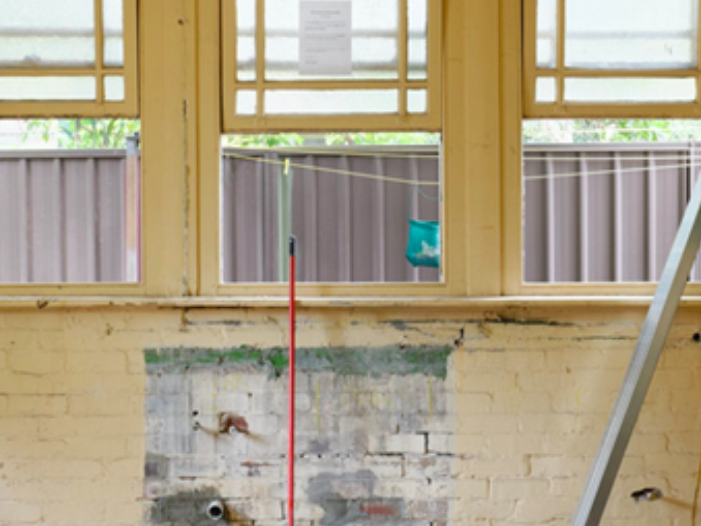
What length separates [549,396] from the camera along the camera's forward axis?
4.11m

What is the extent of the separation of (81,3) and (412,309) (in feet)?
5.60

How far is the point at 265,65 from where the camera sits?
4.08 meters

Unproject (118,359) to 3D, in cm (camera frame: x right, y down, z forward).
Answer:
(-88, 36, 404)

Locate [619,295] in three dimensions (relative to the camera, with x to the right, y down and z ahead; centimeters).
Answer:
(103, 12, 417)

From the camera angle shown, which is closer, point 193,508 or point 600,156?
point 193,508

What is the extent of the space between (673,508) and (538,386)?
27.4 inches

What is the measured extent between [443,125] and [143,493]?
5.91 feet

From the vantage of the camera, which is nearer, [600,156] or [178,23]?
[178,23]

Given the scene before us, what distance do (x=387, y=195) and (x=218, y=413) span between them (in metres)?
1.16

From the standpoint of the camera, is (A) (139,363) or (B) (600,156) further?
(B) (600,156)

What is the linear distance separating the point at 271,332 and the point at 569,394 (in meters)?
1.15

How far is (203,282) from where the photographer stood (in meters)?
4.08

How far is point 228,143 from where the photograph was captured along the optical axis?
425 centimetres

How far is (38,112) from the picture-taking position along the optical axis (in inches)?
159

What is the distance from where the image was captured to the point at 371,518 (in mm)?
4078

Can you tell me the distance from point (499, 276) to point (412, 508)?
0.94 m

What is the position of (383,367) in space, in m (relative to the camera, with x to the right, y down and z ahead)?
(0.12, 0.40, 4.09)

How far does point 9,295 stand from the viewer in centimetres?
406

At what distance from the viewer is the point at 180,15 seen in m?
4.02

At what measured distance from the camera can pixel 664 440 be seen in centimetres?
414
